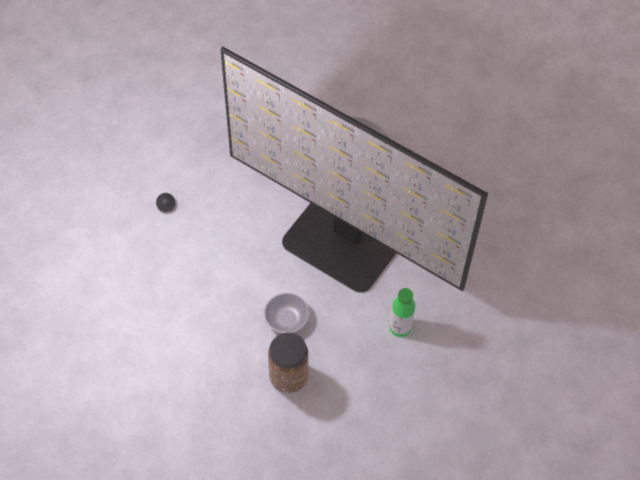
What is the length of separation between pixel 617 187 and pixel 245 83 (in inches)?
34.98

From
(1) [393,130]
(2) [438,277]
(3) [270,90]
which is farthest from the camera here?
(1) [393,130]

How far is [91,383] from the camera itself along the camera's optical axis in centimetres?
238.1

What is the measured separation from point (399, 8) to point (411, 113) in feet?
1.028

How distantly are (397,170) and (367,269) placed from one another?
368mm

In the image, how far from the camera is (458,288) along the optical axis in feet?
7.856

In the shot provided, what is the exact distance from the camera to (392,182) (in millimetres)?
2239

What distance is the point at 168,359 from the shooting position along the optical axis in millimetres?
2410

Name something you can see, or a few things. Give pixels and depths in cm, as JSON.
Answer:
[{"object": "ball", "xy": [165, 202], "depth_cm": 255.2}, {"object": "jar", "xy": [288, 362], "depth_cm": 227.3}]

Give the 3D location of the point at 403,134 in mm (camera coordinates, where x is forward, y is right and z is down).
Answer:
(2698, 188, -238)

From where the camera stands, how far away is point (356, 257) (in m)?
2.524

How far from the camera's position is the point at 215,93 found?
2.750m

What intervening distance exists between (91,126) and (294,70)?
485 millimetres

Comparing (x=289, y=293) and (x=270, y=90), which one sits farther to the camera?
(x=289, y=293)

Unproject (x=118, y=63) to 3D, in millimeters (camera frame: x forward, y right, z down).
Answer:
(2790, -470, -412)

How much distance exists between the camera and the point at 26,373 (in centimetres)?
239.0

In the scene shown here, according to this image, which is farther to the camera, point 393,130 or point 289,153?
point 393,130

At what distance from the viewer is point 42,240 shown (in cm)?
254.6
